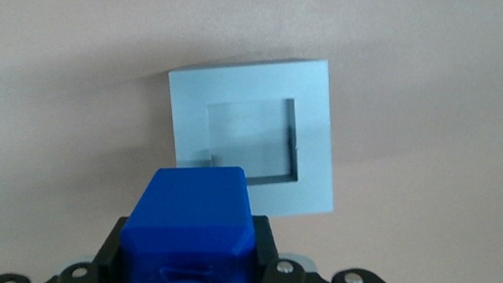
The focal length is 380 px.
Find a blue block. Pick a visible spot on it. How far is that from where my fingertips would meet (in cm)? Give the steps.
Where the fingertips would meet: pixel (196, 225), depth: about 15.5 cm
Blue block: pixel (257, 118), depth: about 22.9 cm
Ahead = object depth - fingertip depth = 22.9 - 15.5 = 7.4 cm
Right of the fingertips: about 3.3 cm
Down from the fingertips: about -3.9 cm
Straight-line distance = sqrt(ahead^2 + right^2 + down^2) = sqrt(7.4^2 + 3.3^2 + (-3.9)^2) = 9.0 cm
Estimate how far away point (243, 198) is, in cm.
15.8
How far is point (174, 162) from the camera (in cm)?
30.0
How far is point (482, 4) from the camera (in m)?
0.294
